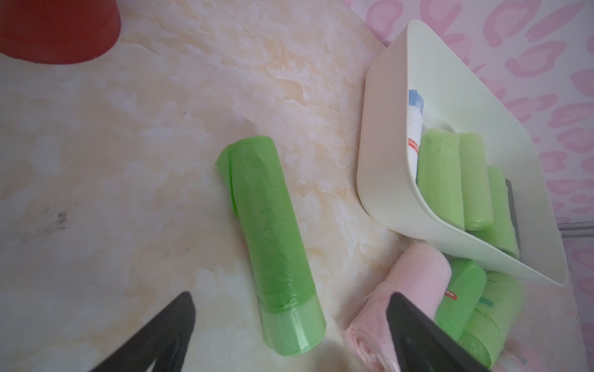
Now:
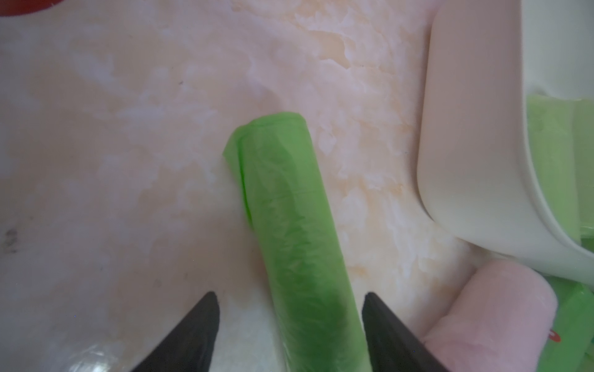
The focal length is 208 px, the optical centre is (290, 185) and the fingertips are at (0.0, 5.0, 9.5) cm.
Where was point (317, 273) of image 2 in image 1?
[281, 238]
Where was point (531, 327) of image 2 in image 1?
[431, 285]
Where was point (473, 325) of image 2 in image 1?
[393, 286]
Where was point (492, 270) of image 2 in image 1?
[409, 250]
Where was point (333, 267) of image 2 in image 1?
[292, 236]
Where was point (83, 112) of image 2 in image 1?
[114, 131]
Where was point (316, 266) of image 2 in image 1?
[280, 234]
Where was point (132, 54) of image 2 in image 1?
[150, 92]
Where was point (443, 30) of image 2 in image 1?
[371, 82]
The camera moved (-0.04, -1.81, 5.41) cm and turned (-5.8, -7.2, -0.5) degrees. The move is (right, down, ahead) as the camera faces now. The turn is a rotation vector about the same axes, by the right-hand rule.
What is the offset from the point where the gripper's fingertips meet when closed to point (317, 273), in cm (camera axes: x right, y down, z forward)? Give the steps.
Match in image 1: (281, 238)
Lens distortion: small
Without the rotation = (281, 238) rotated by (5.8, 7.2, 0.5) degrees = (307, 216)
Parallax in y = 216 − 273 = -57 px
Pixels from centre = 216 − 185 = 31 px
Depth = (focal length × move down − pixels from centre × move ahead) / parallax = (208 × (-1.81) − 31 × 5.41) / (-57) = (-376.48 − 167.71) / (-57) = -544.19 / (-57) = 9.5 cm
Right of the camera ≈ 1.3 cm
Down from the camera ≈ 3.8 cm
Offset = (right, down, depth) − fingertips = (1.3, 3.8, 9.5) − (0.0, 5.0, 9.5) = (1.3, -1.2, 0.0) cm
Is that point where the fingertips would close? maybe
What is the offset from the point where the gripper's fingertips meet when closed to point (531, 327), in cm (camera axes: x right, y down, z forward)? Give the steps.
Match in image 1: (431, 285)
Lens distortion: small
Without the rotation = (431, 285) rotated by (5.8, 7.2, 0.5) degrees = (464, 270)
Parallax in x = 464 − 531 = -67 px
Pixels from centre = 464 − 290 = 174 px
Depth = (focal length × move right − pixels from centre × move ahead) / parallax = (208 × (-0.04) − 174 × 5.41) / (-67) = (-8.32 − 941.34) / (-67) = -949.66 / (-67) = 14.2 cm
Right of the camera ≈ 16.5 cm
Down from the camera ≈ 9.1 cm
Offset = (right, down, depth) − fingertips = (16.5, 9.1, 14.2) − (0.0, 5.0, 9.5) = (16.5, 4.1, 4.7) cm
Is that point where the fingertips would close? no
